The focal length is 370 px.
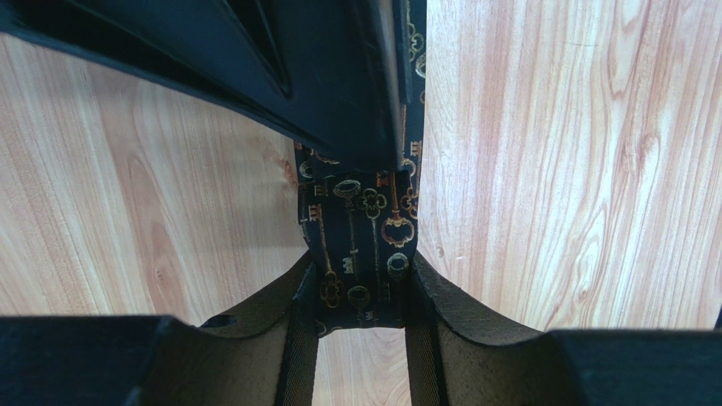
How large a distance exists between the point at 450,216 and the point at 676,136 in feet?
0.328

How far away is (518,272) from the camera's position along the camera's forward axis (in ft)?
0.555

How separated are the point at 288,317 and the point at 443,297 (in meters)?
0.038

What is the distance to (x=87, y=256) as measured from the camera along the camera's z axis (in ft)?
0.496

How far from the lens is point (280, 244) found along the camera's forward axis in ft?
0.511

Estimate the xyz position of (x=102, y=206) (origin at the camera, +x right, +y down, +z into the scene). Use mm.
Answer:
(-105, 0, 145)

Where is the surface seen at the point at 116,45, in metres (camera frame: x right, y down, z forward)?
(-0.046, -0.030, 0.067)

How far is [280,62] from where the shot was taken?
0.236ft

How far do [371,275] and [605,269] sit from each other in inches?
4.87

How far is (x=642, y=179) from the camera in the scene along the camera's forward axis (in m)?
0.157

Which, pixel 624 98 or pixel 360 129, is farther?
pixel 624 98

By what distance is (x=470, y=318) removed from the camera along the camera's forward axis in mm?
77

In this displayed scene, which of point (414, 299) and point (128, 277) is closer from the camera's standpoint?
point (414, 299)

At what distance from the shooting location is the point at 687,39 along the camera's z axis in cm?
14.0

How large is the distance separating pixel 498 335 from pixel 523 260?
0.113 meters

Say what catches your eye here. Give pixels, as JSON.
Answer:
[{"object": "tie", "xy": [365, 215]}]

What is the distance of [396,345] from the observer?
178 mm

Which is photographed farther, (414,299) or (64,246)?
(64,246)
